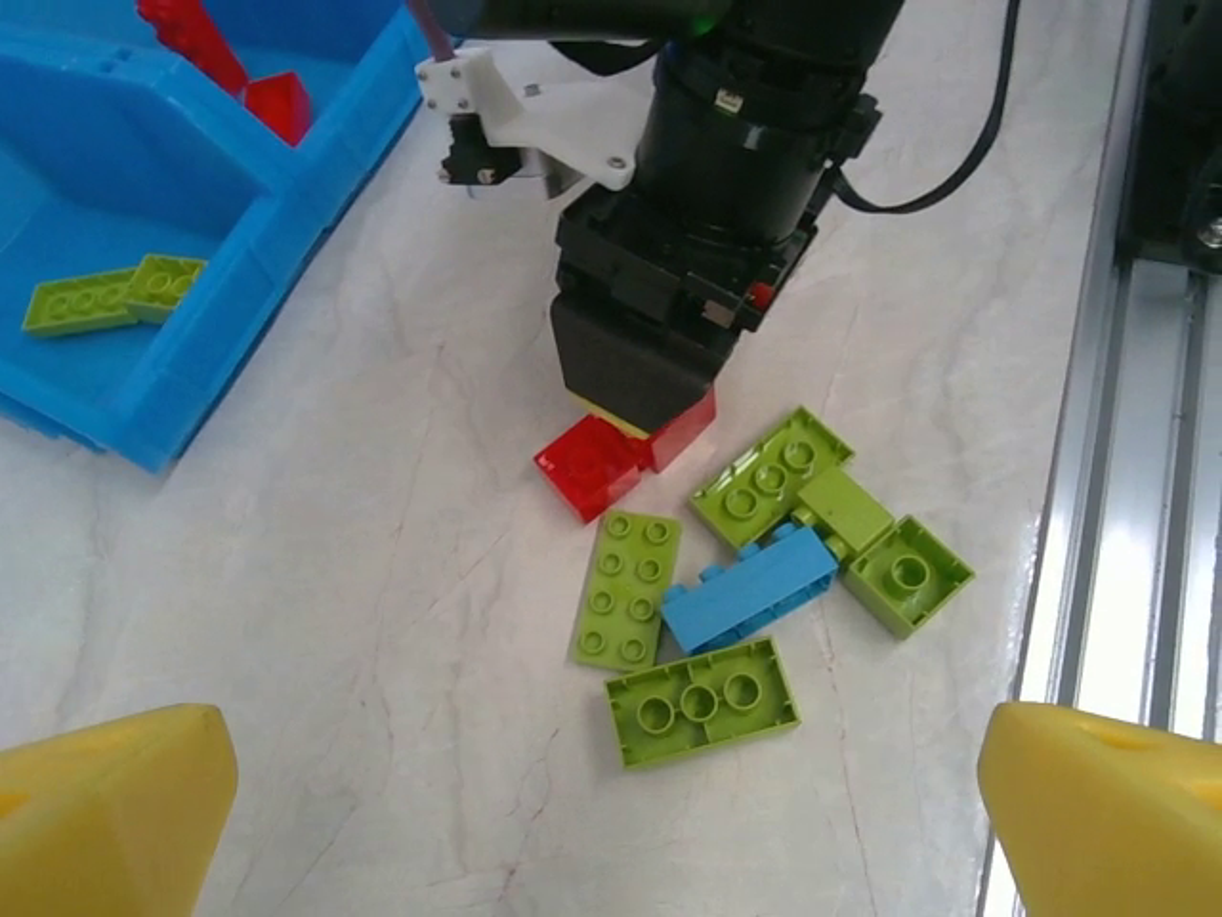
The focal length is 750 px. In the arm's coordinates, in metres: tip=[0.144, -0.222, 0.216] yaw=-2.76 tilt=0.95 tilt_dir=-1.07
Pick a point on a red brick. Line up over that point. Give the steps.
Red brick: at (621, 459)
Going straight down, the gripper lands at: (691, 816)
Gap right in the image ≈ -0.020 m
Gap up in the image ≈ 0.133 m
Image right, in the arm's axes = (cos(yaw), sin(yaw)) = (cos(-2.76), sin(-2.76)) = (-0.928, -0.372)
Image up, in the arm's axes = (-sin(yaw), cos(yaw)) = (0.372, -0.928)
Move = gap right × image right + gap up × image up = -0.020 × (-0.928, -0.372) + 0.133 × (0.372, -0.928) = (0.068, -0.116) m
Goal = tip + move = (0.144, -0.222) + (0.068, -0.116) = (0.212, -0.338) m
Distance to move = √(0.068² + (-0.116)²) = 0.134 m
Lined up to begin with (within 0.02 m)? 0.134 ≥ 0.02, so no
